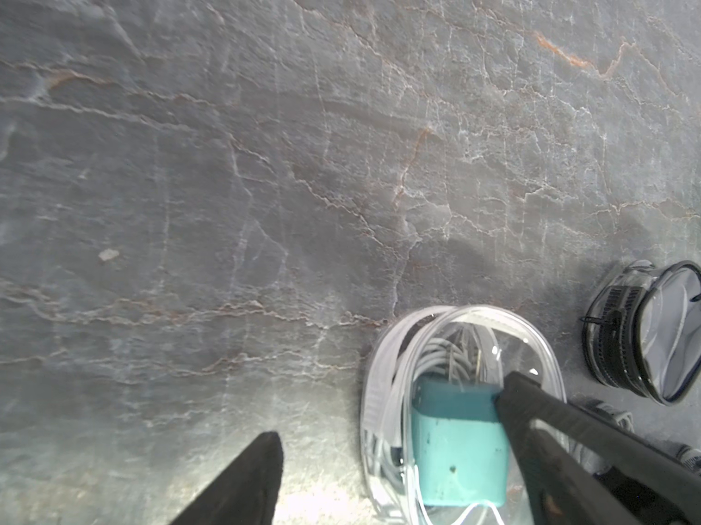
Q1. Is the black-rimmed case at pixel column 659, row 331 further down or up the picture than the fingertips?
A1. up

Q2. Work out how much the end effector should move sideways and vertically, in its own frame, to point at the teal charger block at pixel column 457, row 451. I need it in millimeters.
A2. 24 millimeters to the right, 27 millimeters down

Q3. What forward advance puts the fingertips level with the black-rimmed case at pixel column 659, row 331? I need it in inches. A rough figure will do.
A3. 4 inches

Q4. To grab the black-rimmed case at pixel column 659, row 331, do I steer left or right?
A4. right

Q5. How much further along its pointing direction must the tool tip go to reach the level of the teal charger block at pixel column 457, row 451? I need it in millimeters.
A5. 18 millimeters

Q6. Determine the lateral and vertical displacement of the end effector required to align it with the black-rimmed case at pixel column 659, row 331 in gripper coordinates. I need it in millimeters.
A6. 172 millimeters to the right, 36 millimeters down

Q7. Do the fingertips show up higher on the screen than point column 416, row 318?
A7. no

